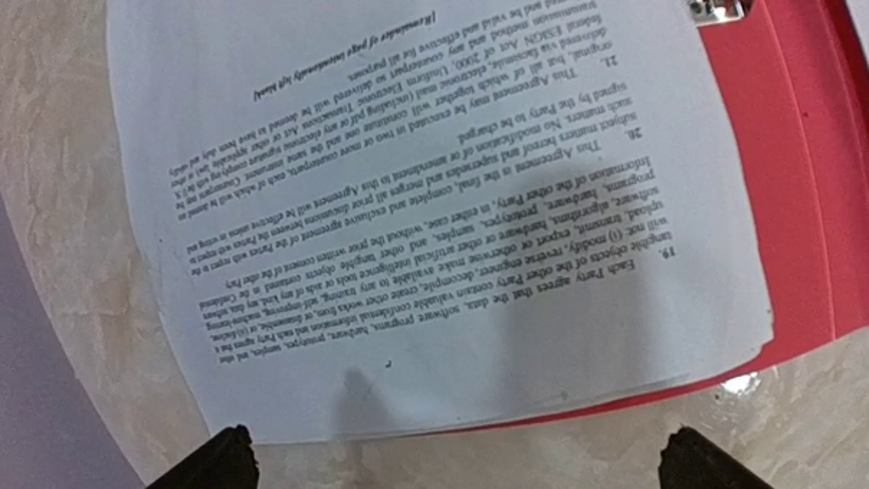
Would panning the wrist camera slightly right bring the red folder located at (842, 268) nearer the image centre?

Yes

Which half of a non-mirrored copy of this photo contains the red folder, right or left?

Right

